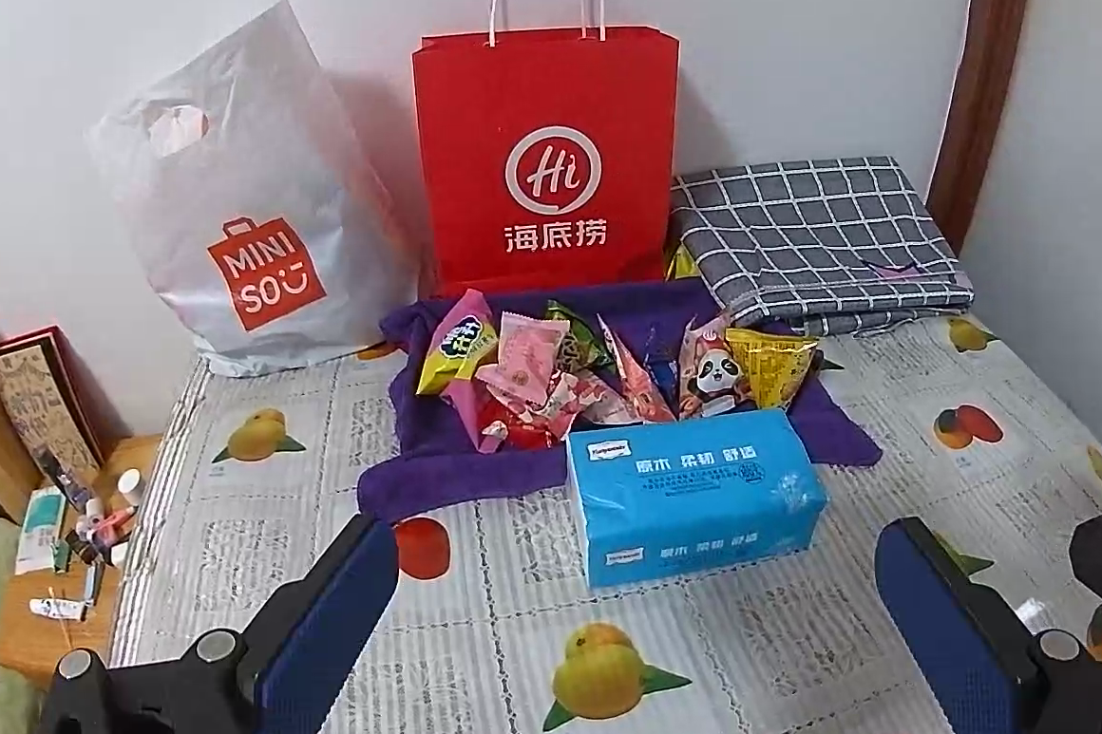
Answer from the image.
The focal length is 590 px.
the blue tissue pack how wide 9.9 centimetres.
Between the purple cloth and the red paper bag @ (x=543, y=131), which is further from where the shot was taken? The red paper bag.
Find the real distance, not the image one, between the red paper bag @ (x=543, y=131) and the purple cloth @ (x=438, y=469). 29.0 centimetres.
